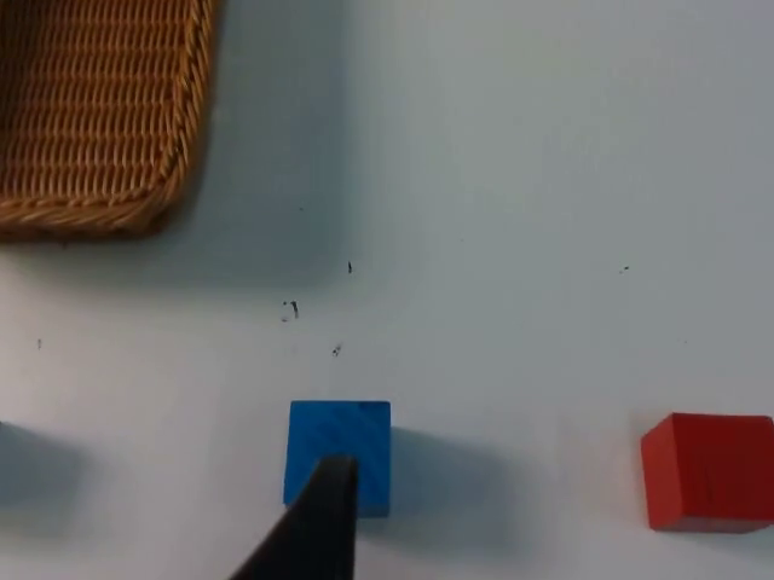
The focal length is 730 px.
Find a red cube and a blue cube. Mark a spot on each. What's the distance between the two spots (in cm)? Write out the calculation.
Red cube: at (708, 473), depth ≈ 34.0 cm
Blue cube: at (352, 441), depth ≈ 35.0 cm
Gap across the image ≈ 16.3 cm
Depth gap = 35.0 − 34.0 = 1.0 cm
Total distance = √(gap across the image² + depth gap²) = √(16.3² + 1.0²) = 16.3 cm
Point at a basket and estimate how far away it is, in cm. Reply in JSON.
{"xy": [98, 109], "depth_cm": 48.8}
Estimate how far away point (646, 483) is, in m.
0.385
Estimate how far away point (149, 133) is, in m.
0.476
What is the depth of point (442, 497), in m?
0.388
